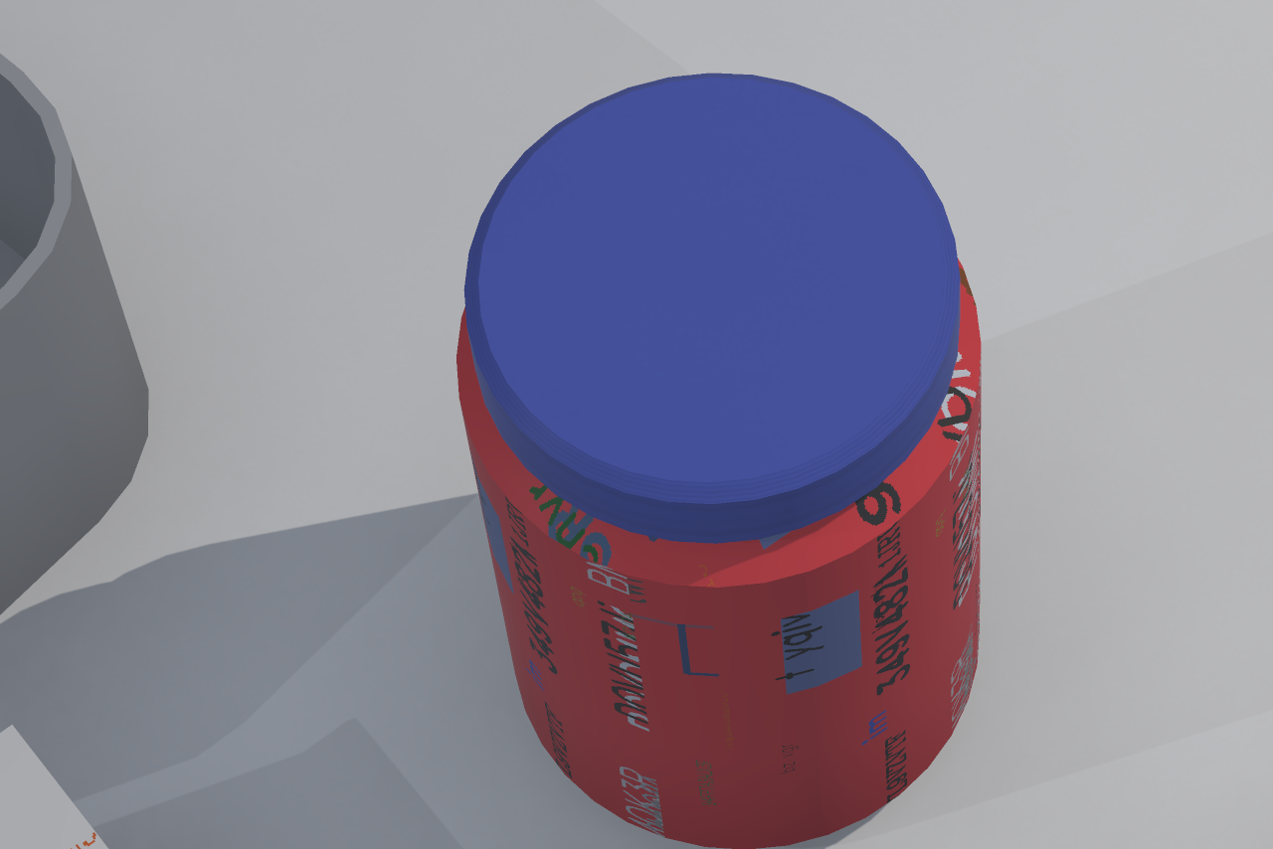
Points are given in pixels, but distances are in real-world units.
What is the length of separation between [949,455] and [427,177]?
15.8 centimetres

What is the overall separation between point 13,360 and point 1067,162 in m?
0.173

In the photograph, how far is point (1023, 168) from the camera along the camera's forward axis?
0.727 metres

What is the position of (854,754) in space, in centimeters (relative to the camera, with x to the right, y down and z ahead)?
(3.0, 4.6, 65.0)

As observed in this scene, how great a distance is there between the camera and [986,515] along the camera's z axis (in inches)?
27.54

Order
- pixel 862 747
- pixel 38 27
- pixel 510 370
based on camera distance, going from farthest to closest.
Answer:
1. pixel 38 27
2. pixel 862 747
3. pixel 510 370

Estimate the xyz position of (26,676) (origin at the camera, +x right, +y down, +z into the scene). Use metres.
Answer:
(-0.091, 0.038, 0.697)

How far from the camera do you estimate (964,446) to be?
0.606 metres

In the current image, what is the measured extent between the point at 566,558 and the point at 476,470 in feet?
0.070

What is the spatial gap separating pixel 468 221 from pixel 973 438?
14.0cm

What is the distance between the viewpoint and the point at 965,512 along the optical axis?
2.044 ft

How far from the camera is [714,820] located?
26.05 inches

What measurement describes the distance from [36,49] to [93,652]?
10.9cm

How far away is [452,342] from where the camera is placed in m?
0.719

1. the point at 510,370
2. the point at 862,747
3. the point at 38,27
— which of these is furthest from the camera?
the point at 38,27

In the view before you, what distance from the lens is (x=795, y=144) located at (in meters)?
0.601

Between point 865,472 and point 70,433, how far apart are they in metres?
0.149

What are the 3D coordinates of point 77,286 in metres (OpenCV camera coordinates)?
(-0.080, -0.020, 0.664)

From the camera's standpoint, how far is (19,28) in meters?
0.751

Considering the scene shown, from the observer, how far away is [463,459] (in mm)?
709

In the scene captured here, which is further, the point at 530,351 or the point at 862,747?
the point at 862,747

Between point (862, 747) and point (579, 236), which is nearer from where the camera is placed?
point (579, 236)

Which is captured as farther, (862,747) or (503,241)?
(862,747)
